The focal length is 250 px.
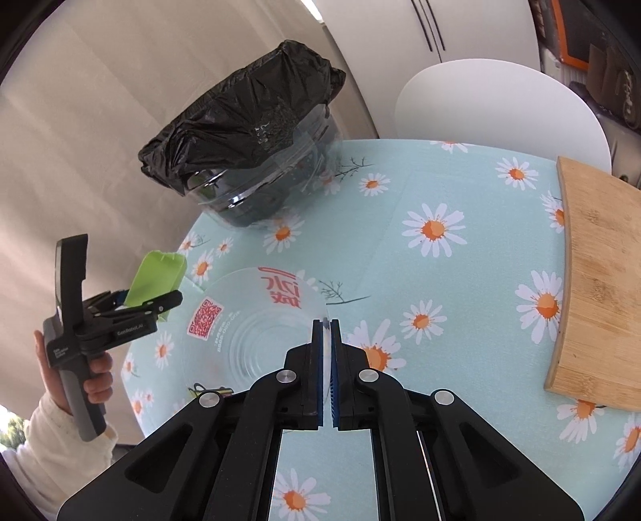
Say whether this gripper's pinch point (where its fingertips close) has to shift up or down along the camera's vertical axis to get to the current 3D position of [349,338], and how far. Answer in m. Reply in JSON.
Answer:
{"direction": "down", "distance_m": 0.026}

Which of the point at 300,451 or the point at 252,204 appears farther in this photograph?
the point at 252,204

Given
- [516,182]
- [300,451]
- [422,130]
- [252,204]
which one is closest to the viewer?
[300,451]

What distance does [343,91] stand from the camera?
1.04m

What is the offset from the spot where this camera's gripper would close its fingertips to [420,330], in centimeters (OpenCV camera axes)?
(8.0, 1.5, 5.3)

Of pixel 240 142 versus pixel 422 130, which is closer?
pixel 240 142

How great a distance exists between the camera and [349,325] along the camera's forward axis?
21.3 centimetres

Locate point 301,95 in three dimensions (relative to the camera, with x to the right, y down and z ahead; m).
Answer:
(-0.018, -0.170, 0.203)

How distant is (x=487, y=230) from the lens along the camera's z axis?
0.626 ft

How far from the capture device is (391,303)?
20.5 centimetres

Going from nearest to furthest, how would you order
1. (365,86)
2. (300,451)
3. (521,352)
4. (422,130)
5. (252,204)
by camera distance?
1. (521,352)
2. (300,451)
3. (252,204)
4. (422,130)
5. (365,86)

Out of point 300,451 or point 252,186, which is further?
point 252,186

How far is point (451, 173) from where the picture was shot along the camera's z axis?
0.783 ft

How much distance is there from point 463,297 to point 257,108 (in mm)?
244

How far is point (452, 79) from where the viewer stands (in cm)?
27.0

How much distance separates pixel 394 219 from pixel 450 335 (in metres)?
0.13

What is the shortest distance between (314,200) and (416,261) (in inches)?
6.41

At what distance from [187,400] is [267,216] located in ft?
0.88

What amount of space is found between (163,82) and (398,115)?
0.63 m

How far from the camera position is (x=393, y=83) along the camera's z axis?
990mm

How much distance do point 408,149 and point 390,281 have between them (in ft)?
0.63

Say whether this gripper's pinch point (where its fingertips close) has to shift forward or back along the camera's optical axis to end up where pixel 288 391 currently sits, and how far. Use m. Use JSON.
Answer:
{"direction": "back", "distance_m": 0.057}

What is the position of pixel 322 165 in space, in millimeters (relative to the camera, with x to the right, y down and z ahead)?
(4, -127, 292)

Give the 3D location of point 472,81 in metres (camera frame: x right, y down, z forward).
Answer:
(0.242, -0.291, 0.249)

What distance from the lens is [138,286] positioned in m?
0.25

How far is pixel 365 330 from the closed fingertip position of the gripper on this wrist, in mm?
86

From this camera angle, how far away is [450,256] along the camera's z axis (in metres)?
0.20
